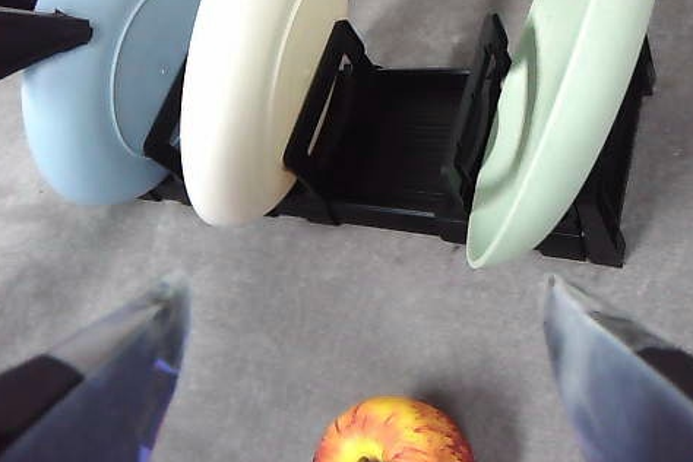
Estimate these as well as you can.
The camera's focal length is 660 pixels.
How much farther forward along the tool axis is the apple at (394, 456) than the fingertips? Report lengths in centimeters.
The apple at (394, 456): 10.1cm.
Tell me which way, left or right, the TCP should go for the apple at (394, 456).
Should be right.
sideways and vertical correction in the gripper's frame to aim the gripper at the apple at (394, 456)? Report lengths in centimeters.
The gripper should go 1.1cm to the right and 14.3cm down.
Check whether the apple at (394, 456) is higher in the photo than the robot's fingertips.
No.
